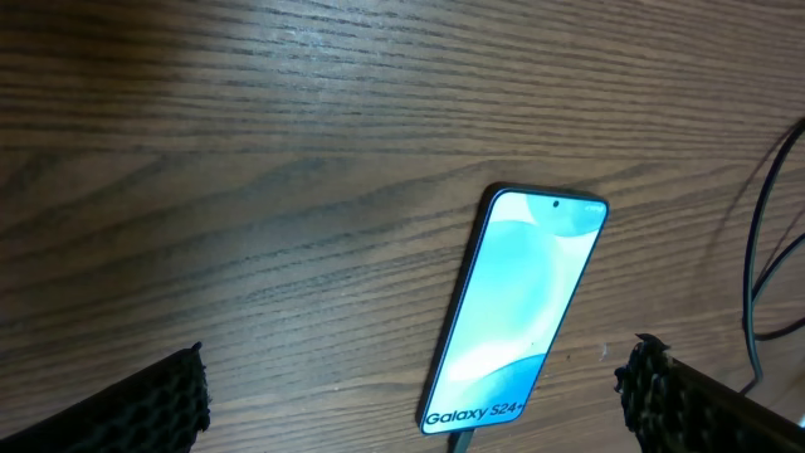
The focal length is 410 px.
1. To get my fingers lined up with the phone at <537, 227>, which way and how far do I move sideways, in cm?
6.7 to the right
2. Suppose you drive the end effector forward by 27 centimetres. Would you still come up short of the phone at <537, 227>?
No
